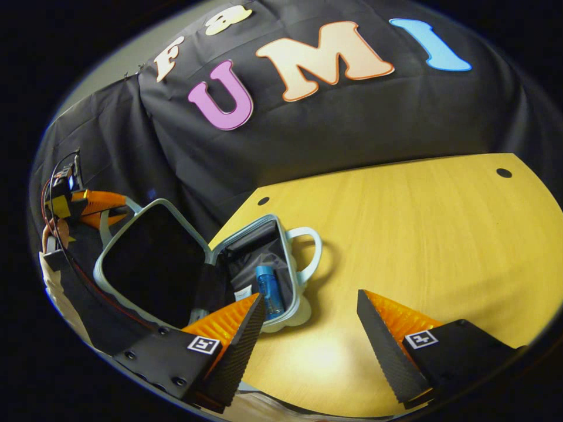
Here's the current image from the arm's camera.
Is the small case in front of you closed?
No, the case is open.
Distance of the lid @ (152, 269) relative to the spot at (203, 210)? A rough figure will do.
Around 88 cm.
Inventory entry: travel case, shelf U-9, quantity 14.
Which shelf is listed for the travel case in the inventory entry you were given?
Shelf U-9
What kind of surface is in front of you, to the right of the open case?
A yellowish wooden tabletop
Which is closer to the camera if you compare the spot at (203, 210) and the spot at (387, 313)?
The spot at (387, 313).
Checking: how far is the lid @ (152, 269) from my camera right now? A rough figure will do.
Around 32 cm.
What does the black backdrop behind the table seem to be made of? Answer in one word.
Fabric
